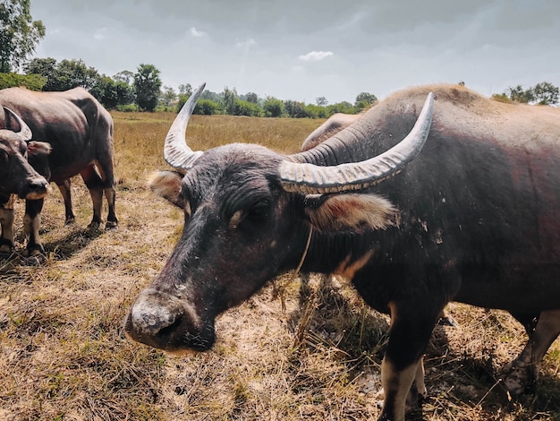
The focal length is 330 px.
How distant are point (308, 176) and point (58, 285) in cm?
399

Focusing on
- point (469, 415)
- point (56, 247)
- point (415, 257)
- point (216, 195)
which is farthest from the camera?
point (56, 247)

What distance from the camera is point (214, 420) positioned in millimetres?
2604

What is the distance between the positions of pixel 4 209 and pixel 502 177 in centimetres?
628

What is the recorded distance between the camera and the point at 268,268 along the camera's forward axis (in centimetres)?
208

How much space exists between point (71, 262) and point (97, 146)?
2.59 m

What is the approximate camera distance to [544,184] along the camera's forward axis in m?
2.38

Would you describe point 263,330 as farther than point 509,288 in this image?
Yes

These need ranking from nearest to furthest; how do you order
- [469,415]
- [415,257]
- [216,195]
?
[216,195]
[415,257]
[469,415]

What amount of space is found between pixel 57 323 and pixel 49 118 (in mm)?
3855

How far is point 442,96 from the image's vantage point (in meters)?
2.70

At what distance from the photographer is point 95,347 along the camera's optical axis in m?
3.14

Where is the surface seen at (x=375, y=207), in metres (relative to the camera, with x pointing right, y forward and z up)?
(0.55, 1.88, 0.02)

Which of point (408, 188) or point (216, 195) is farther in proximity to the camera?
point (408, 188)

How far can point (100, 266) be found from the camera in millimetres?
4895

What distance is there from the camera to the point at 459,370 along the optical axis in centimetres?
326

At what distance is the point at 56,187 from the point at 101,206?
2.77 metres

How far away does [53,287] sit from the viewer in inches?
166

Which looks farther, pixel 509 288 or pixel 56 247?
pixel 56 247

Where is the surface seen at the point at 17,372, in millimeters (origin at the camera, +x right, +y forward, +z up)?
(-2308, 2879, -1420)

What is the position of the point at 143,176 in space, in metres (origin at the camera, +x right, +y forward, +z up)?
(-4.07, 9.78, 1.00)

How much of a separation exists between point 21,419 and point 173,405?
1.10m

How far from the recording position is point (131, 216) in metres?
6.96
